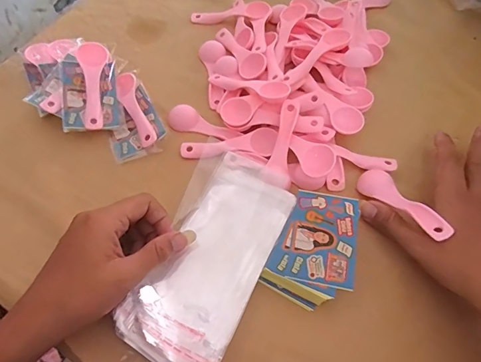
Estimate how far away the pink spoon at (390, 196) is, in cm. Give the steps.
Edges: (361, 175), (454, 233)
Real size parallel to the image plane ≈ 10.6 cm
Apparent size = √((454 - 361)² + (233 - 175)²) = 110 px
Focal length ≈ 380 px
Depth = focal length · real size / apparent size = 380 · 10.6 / 110 = 36.6 cm
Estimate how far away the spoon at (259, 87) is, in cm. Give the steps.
Edges: (208, 80), (291, 89)
Real size parallel to the image plane ≈ 9.8 cm
Apparent size = √((291 - 208)² + (89 - 80)²) = 83 px
Depth = focal length · real size / apparent size = 380 · 9.8 / 83 = 44.9 cm
